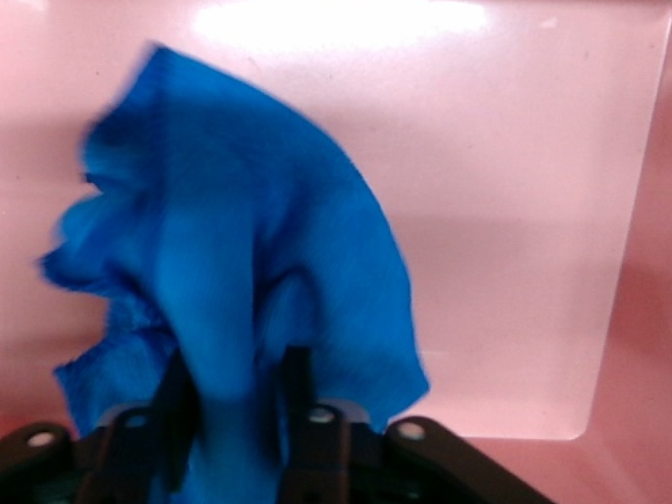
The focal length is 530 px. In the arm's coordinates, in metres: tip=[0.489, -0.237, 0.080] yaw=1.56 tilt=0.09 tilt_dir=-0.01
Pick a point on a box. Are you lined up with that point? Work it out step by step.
Box: at (487, 23)
Going straight down, the gripper lands at: (240, 375)
Offset right in the image ≈ 0.101 m
Offset up in the image ≈ 0.113 m
Image right, in the arm's axes = (cos(yaw), sin(yaw)) = (cos(1.56), sin(1.56)) = (0.011, 1.000)
Image up, in the arm's axes = (-sin(yaw), cos(yaw)) = (-1.000, 0.011)
Move = offset right × image right + offset up × image up = 0.101 × (0.011, 1.000) + 0.113 × (-1.000, 0.011) = (-0.112, 0.102) m
New position = tip + move = (0.489, -0.237) + (-0.112, 0.102) = (0.377, -0.135) m
Length of the move = √((-0.112)² + 0.102²) = 0.151 m
Lined up (within 0.02 m)? 0.151 ≥ 0.02, so no
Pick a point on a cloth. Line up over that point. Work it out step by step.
Cloth: at (235, 240)
Going straight down, the gripper lands at: (240, 375)
Offset right in the image ≈ 0.000 m
Offset up in the image ≈ 0.045 m
Image right, in the arm's axes = (cos(yaw), sin(yaw)) = (cos(1.56), sin(1.56)) = (0.011, 1.000)
Image up, in the arm's axes = (-sin(yaw), cos(yaw)) = (-1.000, 0.011)
Move = offset right × image right + offset up × image up = 0.000 × (0.011, 1.000) + 0.045 × (-1.000, 0.011) = (-0.045, 0.000) m
New position = tip + move = (0.489, -0.237) + (-0.045, 0.000) = (0.444, -0.237) m
Length of the move = √((-0.045)² + 0.000²) = 0.045 m
Already lined up (within 0.02 m)? 0.045 ≥ 0.02, so no
